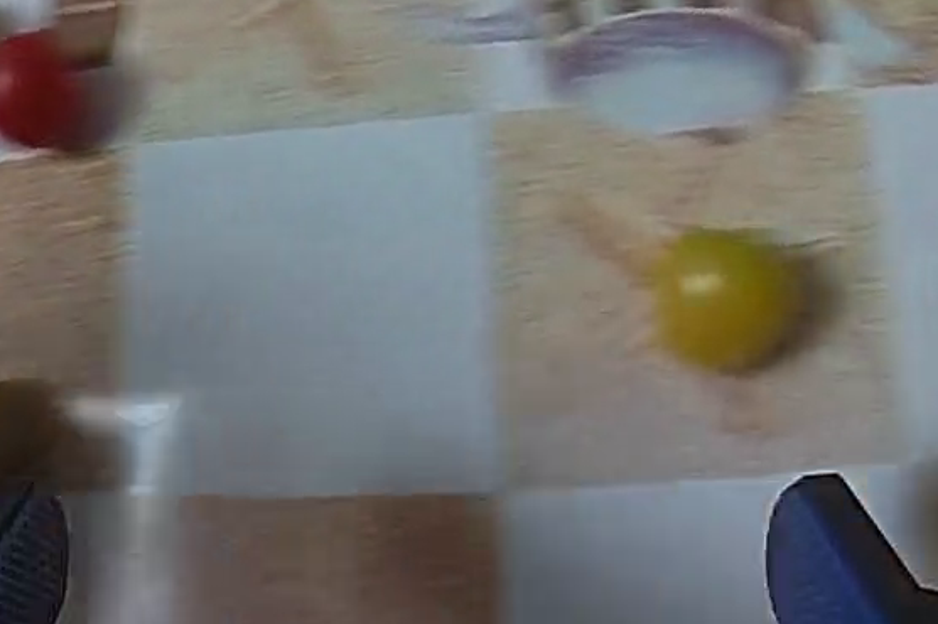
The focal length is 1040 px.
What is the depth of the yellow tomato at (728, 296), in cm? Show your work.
Actual size ≈ 2.1 cm
Edges: (728, 231), (728, 371)
Size in pixels = 371 - 231 = 140 px
Depth = focal length * actual size / size in pixels = 1040 * 2.1 / 140 = 15.6 cm
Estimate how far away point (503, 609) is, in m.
0.156
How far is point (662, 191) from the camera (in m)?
0.170
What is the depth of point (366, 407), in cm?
16.9
